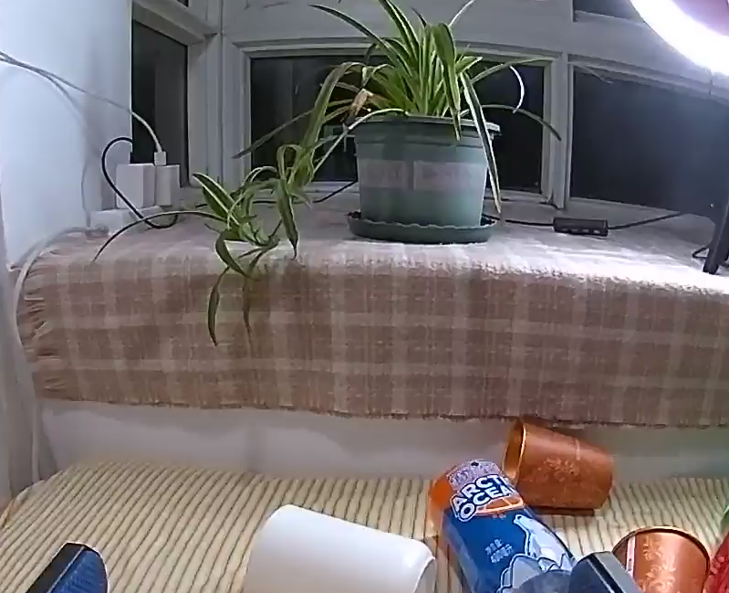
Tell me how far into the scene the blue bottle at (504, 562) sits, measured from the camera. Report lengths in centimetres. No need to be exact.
29 cm.

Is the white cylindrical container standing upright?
No, it is lying on its side.

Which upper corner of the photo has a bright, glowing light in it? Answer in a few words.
The upper right corner

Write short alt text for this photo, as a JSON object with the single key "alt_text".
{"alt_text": "A potted spider plant on a cloth-covered windowsill, with cups and a drink container on a striped surface below."}

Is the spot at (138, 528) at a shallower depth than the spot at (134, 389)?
Yes.

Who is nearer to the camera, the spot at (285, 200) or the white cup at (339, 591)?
The white cup at (339, 591).

